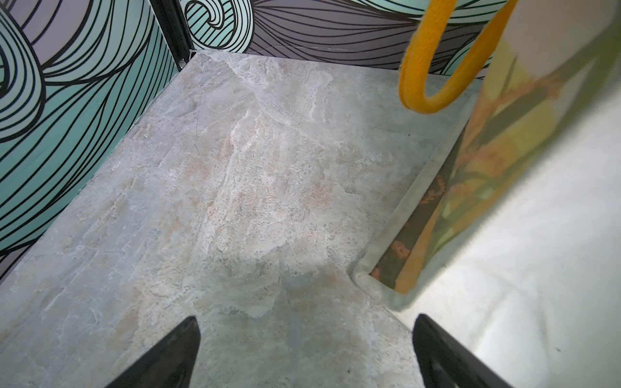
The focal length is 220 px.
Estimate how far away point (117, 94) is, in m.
0.293
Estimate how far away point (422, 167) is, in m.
0.229
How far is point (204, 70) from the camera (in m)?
0.324
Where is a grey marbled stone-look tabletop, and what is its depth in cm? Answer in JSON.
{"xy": [219, 185], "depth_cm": 21.3}
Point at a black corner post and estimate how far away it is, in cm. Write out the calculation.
Pixel: (172, 29)
Endpoints: (164, 36), (186, 26)
Span in the image = √((186 − 164)² + (36 − 26)²) = 24 px
True span ≈ 4.0 cm
Distance = focal length × true span ÷ span in the image = 220 × 4.0 ÷ 24 = 36.7 cm
